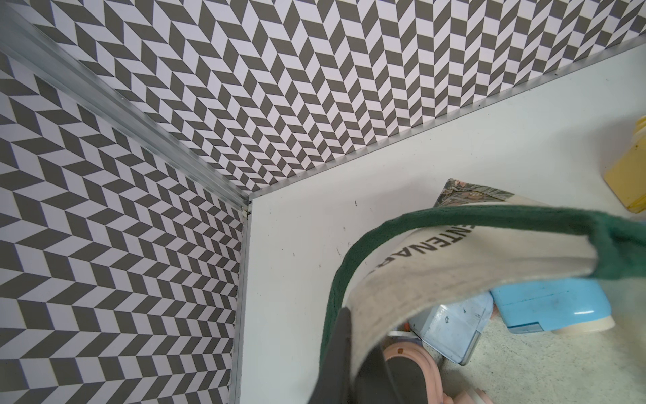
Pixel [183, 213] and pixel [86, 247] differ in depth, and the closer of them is pixel [86, 247].
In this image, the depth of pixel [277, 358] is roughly 42.8 cm.
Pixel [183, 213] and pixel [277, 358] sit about 35.6 cm from each other.
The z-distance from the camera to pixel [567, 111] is 44.2 cm.
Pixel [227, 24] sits 34.9 cm from the camera.
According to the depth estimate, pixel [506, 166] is 42.9 cm from the camera.
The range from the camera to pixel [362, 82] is 45.3 cm.
